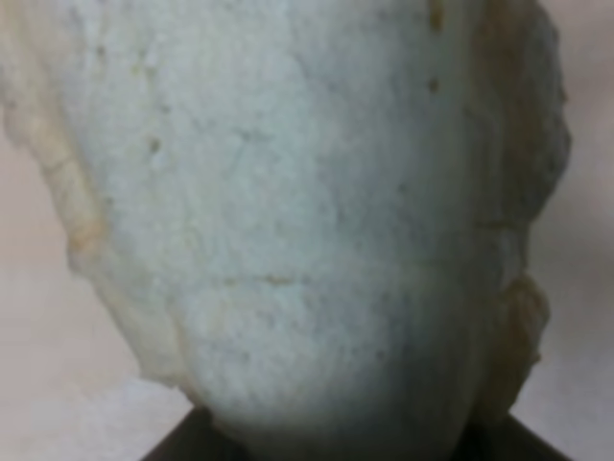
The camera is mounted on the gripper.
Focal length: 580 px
[request] So how far away from us is the spot at pixel column 119, row 377 in this picture (centimeters)? Return JSON.
[reply] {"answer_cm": 24.2}
[request] Report the depth value at the spot at pixel column 561, row 361. [centimeters] Return JSON.
[reply] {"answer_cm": 24.6}
[request] Taking depth into account, what's the distance between the spot at pixel column 148, row 431 and the spot at pixel column 119, row 377 (centimeters)? Return JSON.
[reply] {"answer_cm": 3.1}
[request] What distance is the spot at pixel column 148, row 431 from the camera at (centimeters)? Return JSON.
[reply] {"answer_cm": 25.5}
[request] Who's closer to the camera, the spot at pixel column 137, row 433 or the spot at pixel column 608, row 109? Return JSON.
[reply] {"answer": "spot at pixel column 608, row 109"}
[request] So how far is the spot at pixel column 561, row 361 from the spot at pixel column 50, row 294 (centimeters)? Return JSON.
[reply] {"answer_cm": 20.6}
[request] For this image, determine the depth of the spot at pixel column 15, row 247. [centimeters] Return JSON.
[reply] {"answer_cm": 20.8}
